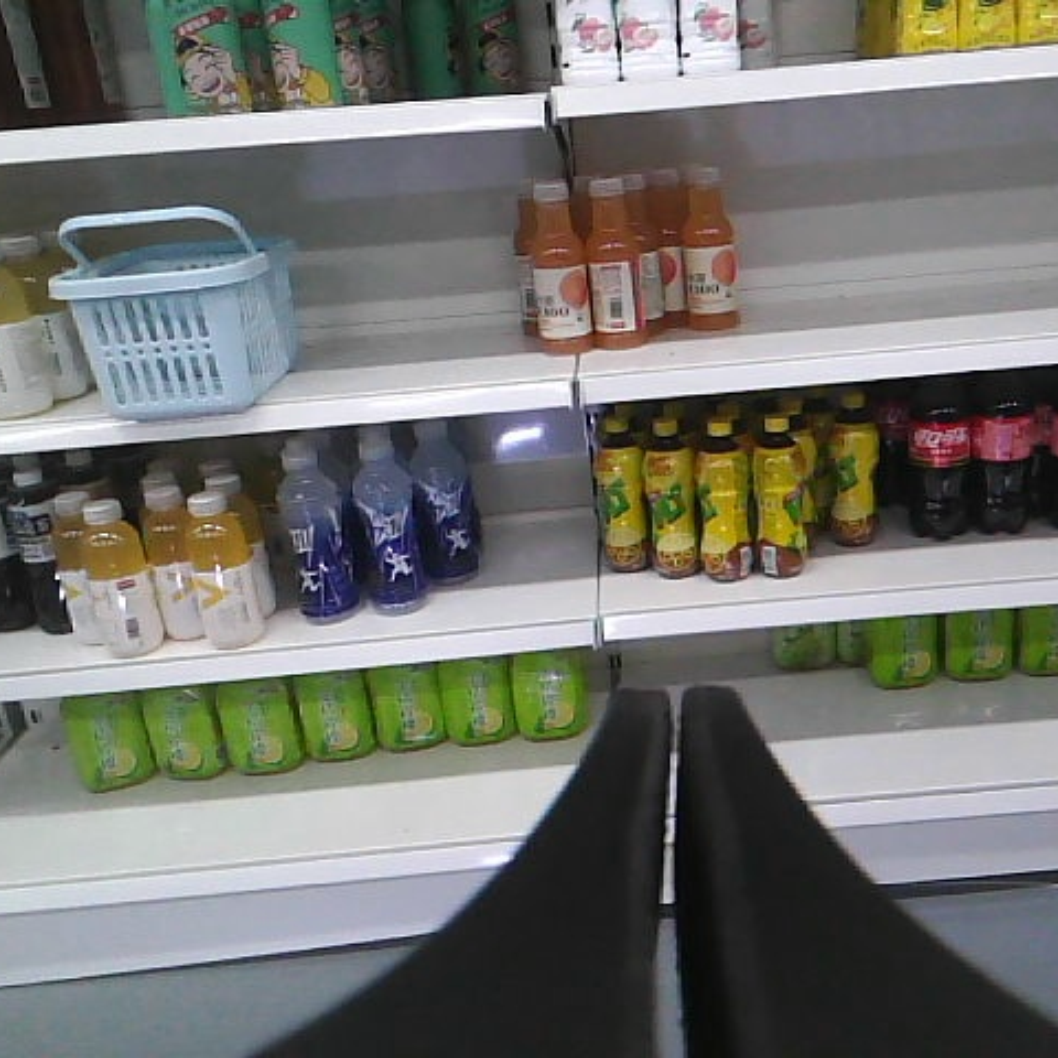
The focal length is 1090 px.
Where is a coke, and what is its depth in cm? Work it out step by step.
Location: (937, 417)
Edges: (909, 458), (968, 458)
Apparent size = 968 - 909 = 59 px
Physical size ≈ 7.4 cm
Depth = focal length × physical size / apparent size = 1090 × 7.4 / 59 = 136.7 cm
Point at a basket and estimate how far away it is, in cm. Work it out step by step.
Location: (184, 325)
Edges: (76, 321), (291, 303)
Apparent size = √((291 - 76)² + (321 - 303)²) = 216 px
Physical size ≈ 23.6 cm
Depth = focal length × physical size / apparent size = 1090 × 23.6 / 216 = 119.1 cm
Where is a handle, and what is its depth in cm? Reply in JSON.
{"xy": [91, 221], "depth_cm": 108.7}
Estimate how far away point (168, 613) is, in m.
1.306
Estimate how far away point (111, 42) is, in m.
1.361
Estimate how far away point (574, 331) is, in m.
1.293
